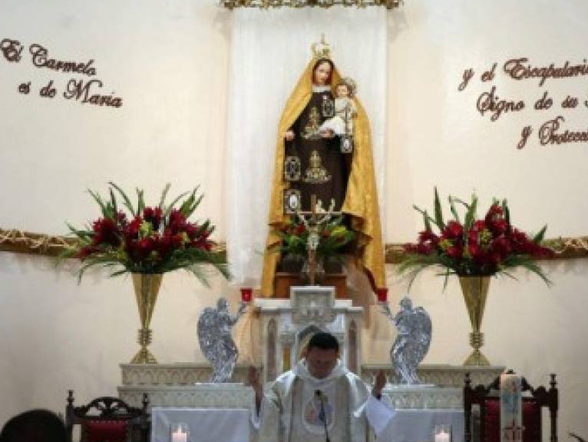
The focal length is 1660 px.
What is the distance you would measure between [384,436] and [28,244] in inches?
149

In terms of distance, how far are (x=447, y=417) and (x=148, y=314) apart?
2.62 meters

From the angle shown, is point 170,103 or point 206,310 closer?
point 206,310

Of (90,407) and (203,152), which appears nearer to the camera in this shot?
(90,407)

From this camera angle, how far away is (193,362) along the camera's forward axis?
14539 millimetres

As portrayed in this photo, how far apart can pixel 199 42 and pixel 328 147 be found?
1771 millimetres

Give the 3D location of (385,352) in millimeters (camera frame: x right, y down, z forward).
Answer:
(828, 1184, 14946)

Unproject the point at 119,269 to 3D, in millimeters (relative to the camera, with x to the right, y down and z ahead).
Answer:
(-1562, 433, 14832)

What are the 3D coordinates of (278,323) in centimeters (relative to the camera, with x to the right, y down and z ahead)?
(-13, 83, 1348)

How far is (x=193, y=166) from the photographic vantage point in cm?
1548

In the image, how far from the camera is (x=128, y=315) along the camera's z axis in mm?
14834

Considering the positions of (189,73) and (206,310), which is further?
(189,73)

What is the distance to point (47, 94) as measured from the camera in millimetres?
14885

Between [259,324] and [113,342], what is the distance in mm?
1457

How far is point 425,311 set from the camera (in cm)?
1343

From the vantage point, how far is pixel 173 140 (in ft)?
50.7

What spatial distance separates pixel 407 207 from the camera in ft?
50.6

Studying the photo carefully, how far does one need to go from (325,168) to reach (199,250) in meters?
1.77

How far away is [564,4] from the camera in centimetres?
1504

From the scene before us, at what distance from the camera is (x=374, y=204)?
577 inches

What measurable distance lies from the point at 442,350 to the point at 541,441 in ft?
10.6
